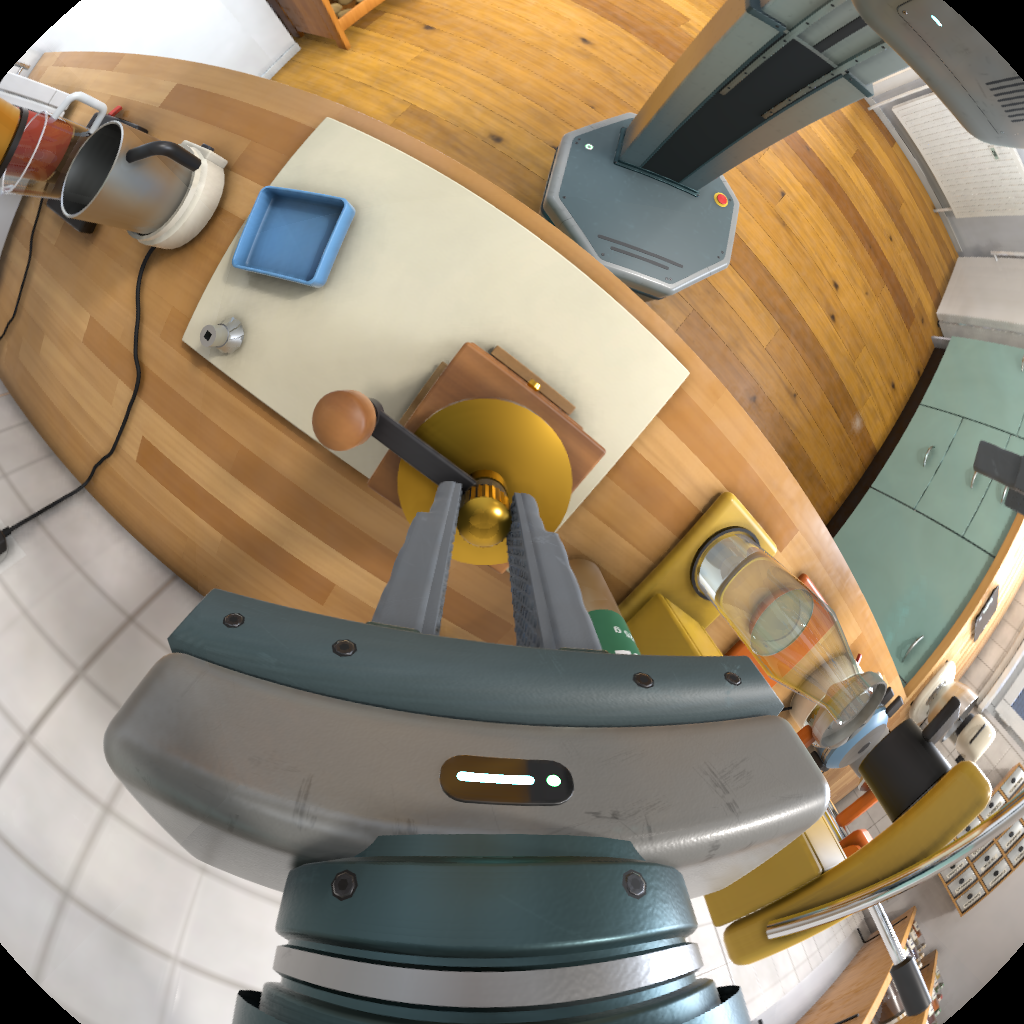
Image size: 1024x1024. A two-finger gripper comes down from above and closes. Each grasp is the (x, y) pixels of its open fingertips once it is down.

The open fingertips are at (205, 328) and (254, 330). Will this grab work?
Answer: Yes

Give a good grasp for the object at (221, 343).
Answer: [[221, 359], [230, 310]]

